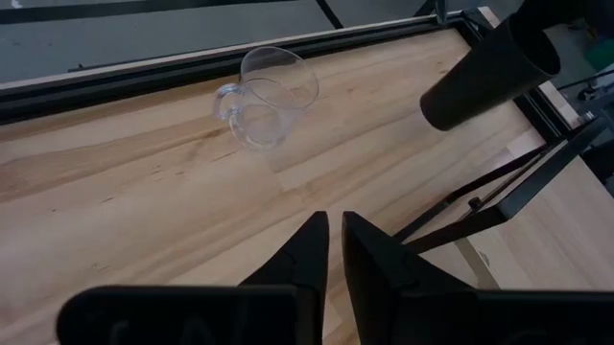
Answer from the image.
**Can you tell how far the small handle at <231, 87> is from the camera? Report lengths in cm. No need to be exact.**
Roughly 27 centimeters.

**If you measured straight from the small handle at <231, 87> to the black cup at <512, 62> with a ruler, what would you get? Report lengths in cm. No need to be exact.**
I get 27 centimeters.

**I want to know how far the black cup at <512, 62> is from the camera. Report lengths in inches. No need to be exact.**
It's 12 inches away.

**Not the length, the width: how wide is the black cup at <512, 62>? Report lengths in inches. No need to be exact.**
The black cup at <512, 62>: about 3 inches.

